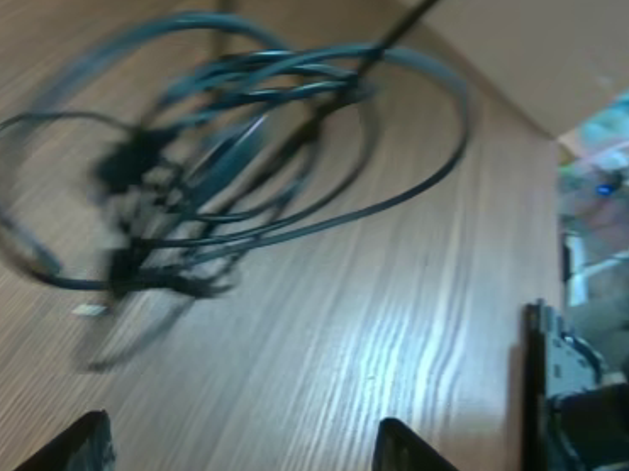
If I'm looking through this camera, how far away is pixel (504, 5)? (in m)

About 0.811 m

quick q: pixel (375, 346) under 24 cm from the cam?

No

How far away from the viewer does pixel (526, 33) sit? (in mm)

About 826 mm

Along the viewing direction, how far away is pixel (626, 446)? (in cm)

About 46.9 cm

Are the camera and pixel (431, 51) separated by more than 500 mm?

Yes

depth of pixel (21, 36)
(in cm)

About 39.8 cm

